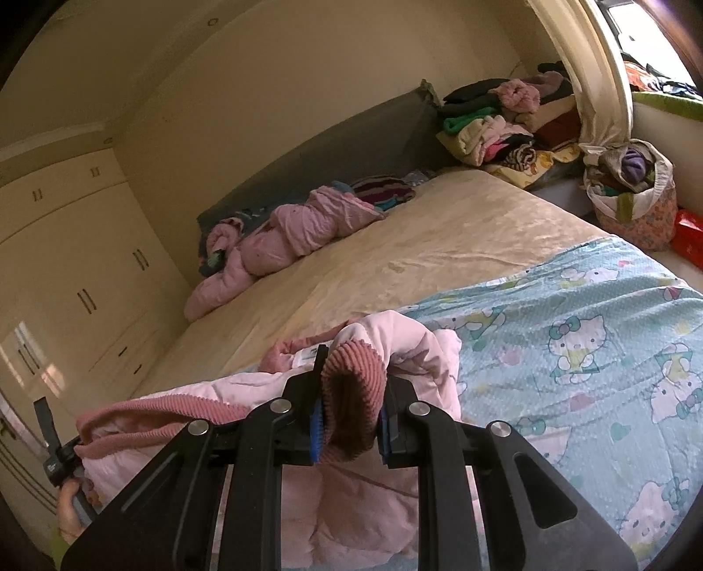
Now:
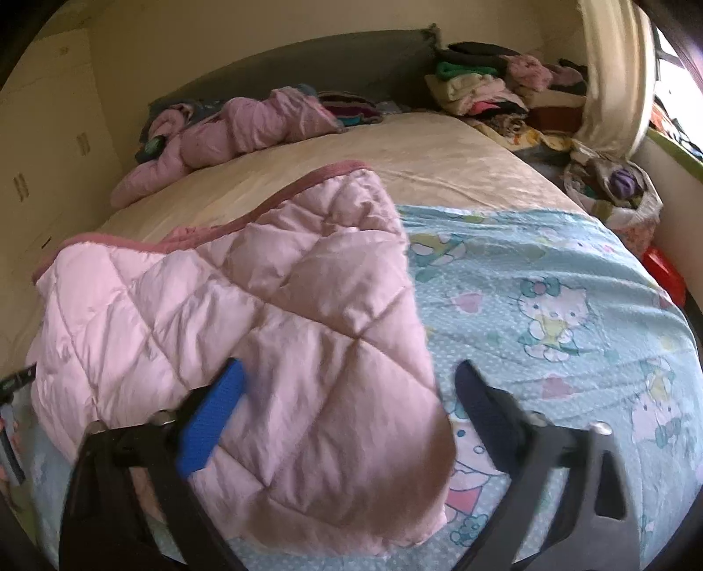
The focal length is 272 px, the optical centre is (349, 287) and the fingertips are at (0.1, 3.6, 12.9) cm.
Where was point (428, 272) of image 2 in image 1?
[481, 343]
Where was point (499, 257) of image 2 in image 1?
[530, 314]
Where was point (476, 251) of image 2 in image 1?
[513, 315]
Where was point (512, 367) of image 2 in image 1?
[546, 396]
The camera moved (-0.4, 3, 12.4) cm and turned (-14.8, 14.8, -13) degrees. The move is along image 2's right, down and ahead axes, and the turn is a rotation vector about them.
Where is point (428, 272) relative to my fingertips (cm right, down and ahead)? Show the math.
Match in image 1: (481, 343)
Lens distortion: too large to triangulate
Estimated depth ≈ 30.0 cm
Right of the camera ≈ 8.9 cm
Down from the camera ≈ -1.7 cm
From the fingertips = (right, down, depth) − fingertips = (8.9, -1.7, 30.0) − (0.1, 3.6, 12.9) = (8.8, -5.3, 17.1) cm
Is that point where the fingertips would close? no
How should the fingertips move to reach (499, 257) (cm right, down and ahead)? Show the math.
Match in image 1: (530, 314)
Lens distortion: too large to triangulate
Estimated depth ≈ 28.6 cm
Right of the camera ≈ 17.8 cm
Down from the camera ≈ -3.6 cm
From the fingertips = (right, down, depth) − fingertips = (17.8, -3.6, 28.6) − (0.1, 3.6, 12.9) = (17.7, -7.2, 15.7) cm
Is that point where the fingertips would close? no
